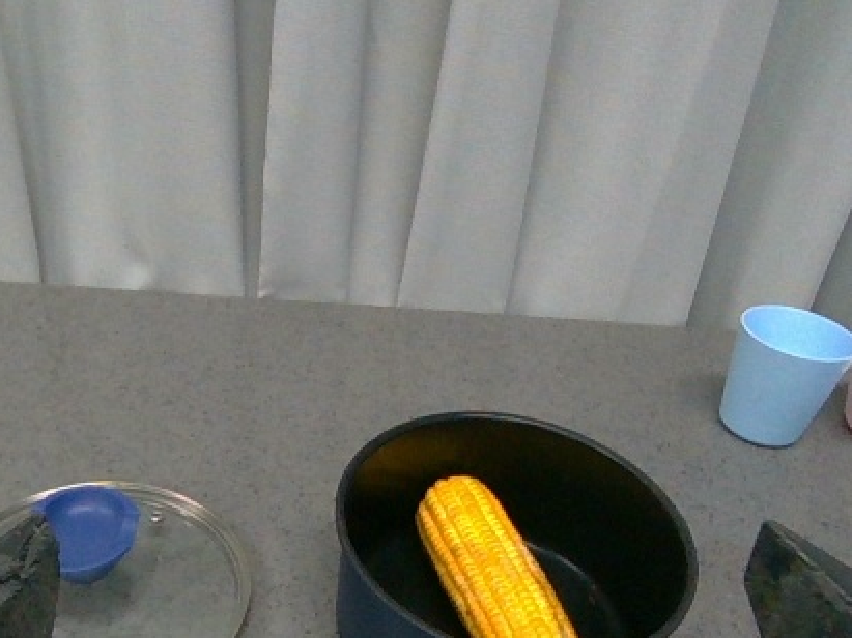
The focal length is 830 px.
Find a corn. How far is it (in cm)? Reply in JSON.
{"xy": [508, 603], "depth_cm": 37.8}
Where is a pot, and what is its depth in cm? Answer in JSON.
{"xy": [608, 537], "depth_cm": 44.4}
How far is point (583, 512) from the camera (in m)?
0.454
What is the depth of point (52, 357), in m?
0.637
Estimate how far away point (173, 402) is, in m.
0.596
